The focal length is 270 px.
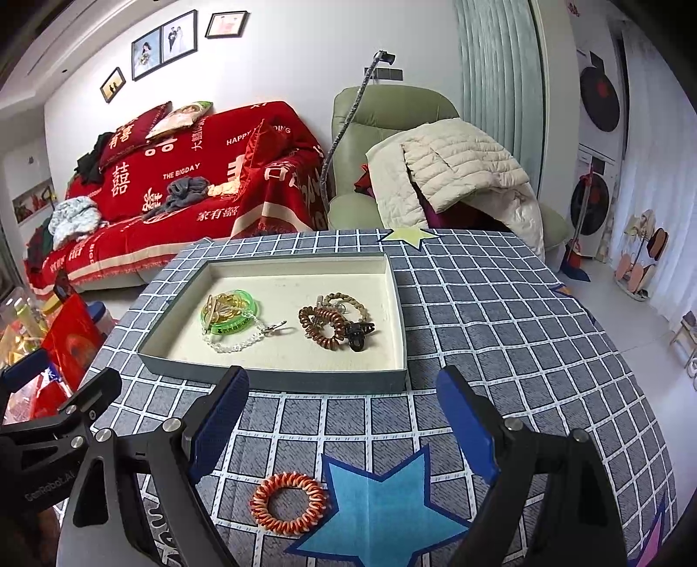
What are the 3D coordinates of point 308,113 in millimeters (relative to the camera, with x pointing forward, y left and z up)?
(1454, 214, 1212)

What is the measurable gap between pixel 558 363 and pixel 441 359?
0.152m

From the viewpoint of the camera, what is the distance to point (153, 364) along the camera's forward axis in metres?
0.241

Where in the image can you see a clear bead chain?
(244, 338)

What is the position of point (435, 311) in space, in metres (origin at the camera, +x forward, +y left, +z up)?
(0.320, -0.118, -0.017)

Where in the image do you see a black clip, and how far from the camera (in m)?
(358,335), 0.273 m

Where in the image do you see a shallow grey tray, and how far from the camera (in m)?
(279, 378), 0.226 m

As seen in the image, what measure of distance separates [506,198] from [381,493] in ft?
2.739

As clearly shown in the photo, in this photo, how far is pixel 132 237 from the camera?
107.5cm

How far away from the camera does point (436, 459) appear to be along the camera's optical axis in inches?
6.93

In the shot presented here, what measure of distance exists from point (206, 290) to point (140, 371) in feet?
0.559

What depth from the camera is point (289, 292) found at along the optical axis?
368mm

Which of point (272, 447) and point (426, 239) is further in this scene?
point (426, 239)

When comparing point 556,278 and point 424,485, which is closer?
point 424,485

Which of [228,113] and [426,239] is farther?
[228,113]

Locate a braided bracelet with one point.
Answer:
[349, 303]

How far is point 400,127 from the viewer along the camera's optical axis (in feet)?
3.729

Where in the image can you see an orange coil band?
(289, 497)

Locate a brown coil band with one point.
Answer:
(320, 327)

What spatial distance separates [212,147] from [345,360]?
5.543 feet

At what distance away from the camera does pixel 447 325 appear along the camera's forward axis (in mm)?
298

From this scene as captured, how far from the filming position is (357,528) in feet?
0.450

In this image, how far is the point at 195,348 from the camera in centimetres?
28.7
